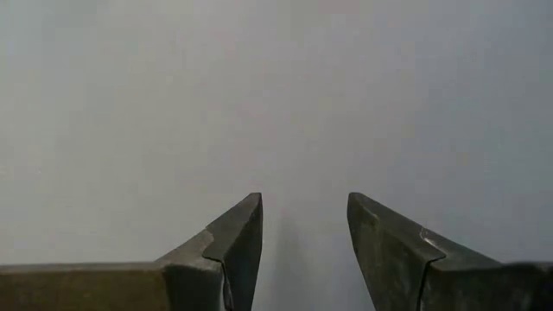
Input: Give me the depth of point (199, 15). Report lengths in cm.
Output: Maybe 22.6 cm.
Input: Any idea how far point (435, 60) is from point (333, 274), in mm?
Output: About 151 mm.
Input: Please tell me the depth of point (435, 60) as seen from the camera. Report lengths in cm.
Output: 18.1 cm from the camera.
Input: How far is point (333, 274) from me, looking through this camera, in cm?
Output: Its depth is about 12.4 cm.
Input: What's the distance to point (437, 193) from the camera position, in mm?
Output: 138 mm.
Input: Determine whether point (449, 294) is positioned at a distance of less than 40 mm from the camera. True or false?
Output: false
